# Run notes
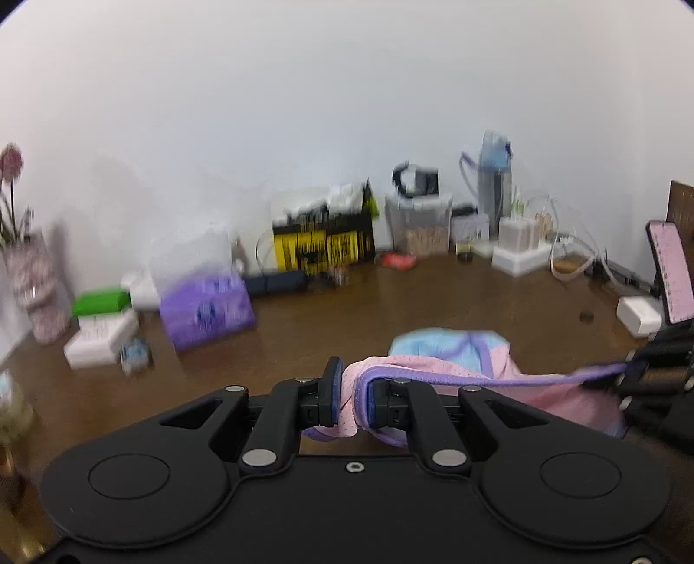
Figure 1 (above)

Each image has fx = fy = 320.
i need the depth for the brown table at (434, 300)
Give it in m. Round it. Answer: 0.48 m
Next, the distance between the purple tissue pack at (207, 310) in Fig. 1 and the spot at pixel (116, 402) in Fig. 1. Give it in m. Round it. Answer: 0.19 m
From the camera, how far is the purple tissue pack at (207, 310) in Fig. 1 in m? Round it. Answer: 0.43 m
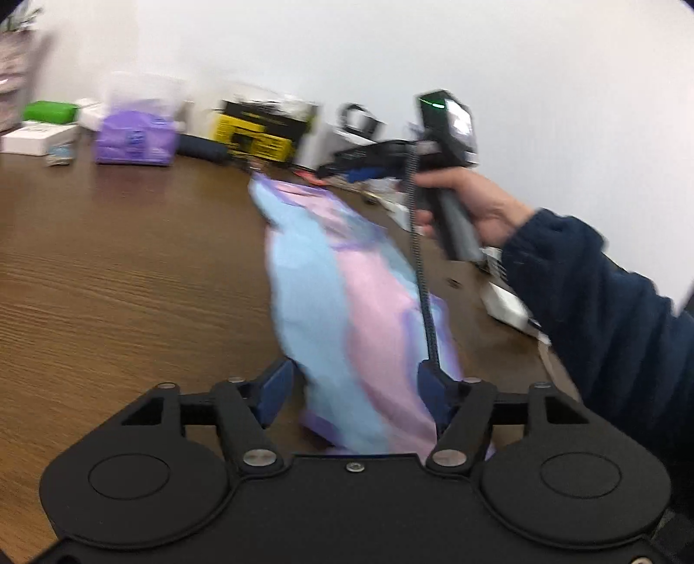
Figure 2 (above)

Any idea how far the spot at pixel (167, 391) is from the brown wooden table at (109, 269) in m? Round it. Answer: 0.20 m
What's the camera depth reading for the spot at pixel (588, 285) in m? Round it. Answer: 0.24 m
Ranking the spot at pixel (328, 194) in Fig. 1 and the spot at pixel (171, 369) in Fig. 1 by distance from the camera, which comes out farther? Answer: the spot at pixel (328, 194) in Fig. 1
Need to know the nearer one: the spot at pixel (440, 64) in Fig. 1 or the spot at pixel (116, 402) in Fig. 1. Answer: the spot at pixel (116, 402) in Fig. 1
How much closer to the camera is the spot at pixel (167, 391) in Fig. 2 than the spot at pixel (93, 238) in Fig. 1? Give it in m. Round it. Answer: 0.49 m
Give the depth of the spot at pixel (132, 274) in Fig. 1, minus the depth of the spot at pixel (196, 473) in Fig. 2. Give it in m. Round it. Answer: 0.57 m
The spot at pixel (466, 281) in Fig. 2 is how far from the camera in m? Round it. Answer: 0.51 m
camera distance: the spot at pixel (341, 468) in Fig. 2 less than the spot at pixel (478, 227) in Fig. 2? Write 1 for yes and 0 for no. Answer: 1
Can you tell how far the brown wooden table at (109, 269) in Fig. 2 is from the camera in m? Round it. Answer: 0.21 m
